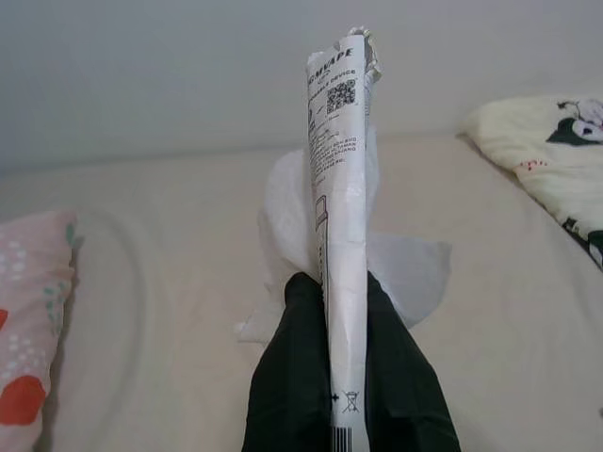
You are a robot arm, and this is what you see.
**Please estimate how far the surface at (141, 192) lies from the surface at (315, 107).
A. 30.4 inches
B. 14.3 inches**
A. 30.4 inches

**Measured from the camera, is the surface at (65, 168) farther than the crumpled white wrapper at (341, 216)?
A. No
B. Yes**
B. Yes

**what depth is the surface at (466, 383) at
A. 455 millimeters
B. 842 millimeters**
A. 455 millimeters

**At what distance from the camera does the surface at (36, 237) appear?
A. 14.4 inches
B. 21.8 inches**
B. 21.8 inches

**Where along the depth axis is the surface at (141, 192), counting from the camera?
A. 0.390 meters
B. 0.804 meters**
B. 0.804 meters

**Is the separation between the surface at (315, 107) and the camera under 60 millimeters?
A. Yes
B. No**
B. No

